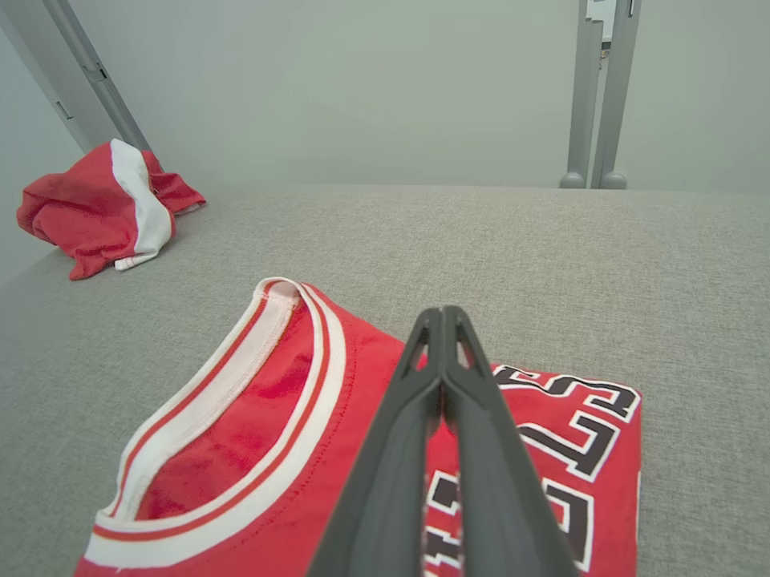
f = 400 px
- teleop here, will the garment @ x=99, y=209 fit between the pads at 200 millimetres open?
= yes
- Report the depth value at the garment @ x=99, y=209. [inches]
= 16.1
